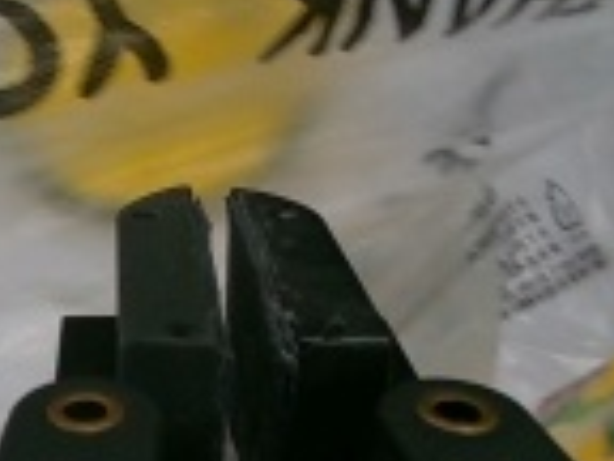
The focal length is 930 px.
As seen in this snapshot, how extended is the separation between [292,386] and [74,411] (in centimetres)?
1.9

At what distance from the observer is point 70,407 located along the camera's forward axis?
0.242 feet

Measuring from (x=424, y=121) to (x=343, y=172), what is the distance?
3.2 cm

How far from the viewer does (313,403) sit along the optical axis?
0.263 feet

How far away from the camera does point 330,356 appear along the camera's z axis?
0.080 metres

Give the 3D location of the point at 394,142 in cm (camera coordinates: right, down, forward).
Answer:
(2.3, -2.4, 26.7)

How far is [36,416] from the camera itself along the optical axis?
7.1 centimetres

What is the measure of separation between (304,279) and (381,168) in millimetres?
176

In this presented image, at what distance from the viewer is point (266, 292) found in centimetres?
8.8

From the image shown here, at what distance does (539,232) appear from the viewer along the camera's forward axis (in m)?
0.280

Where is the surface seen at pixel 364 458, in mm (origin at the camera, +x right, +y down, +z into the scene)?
(5, 20, 82)

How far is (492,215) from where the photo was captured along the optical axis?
0.270 m

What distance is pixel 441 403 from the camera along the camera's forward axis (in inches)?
3.12

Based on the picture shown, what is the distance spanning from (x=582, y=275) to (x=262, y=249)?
7.91 inches

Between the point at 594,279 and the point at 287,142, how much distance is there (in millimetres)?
97

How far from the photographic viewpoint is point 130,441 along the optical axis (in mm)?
70

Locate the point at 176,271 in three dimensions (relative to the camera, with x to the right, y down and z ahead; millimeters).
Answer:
(-13, 4, 91)
